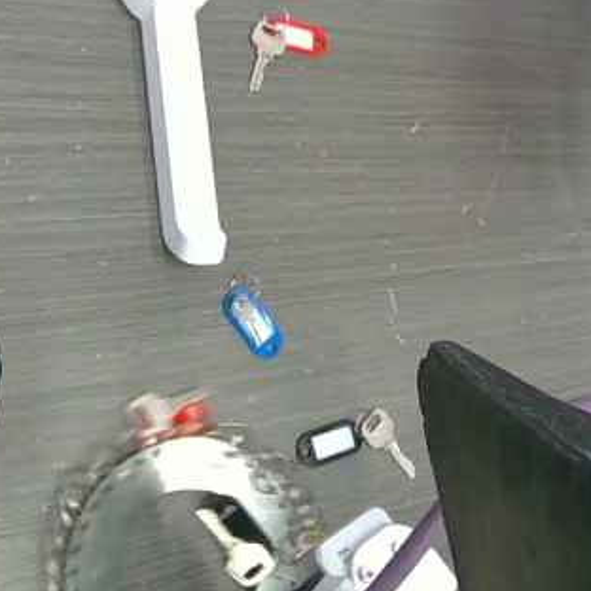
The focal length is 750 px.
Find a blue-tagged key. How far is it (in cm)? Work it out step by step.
Position in the image: (252, 322)
Endpoints: (231, 287), (276, 355)
Size in pixels = sqrt((276 - 231)**2 + (355 - 287)**2) = 82 px
Physical size ~ 5.1 cm
Depth = focal length * physical size / size in pixels = 750 * 5.1 / 82 = 46.6 cm
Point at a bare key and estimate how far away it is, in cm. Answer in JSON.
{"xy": [232, 548], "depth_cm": 42.3}
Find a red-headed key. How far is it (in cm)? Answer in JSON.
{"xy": [171, 417], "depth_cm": 42.6}
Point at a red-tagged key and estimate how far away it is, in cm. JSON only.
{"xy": [298, 40], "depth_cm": 51.7}
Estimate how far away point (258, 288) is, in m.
0.47
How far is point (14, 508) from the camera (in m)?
0.38
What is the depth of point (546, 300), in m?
0.57
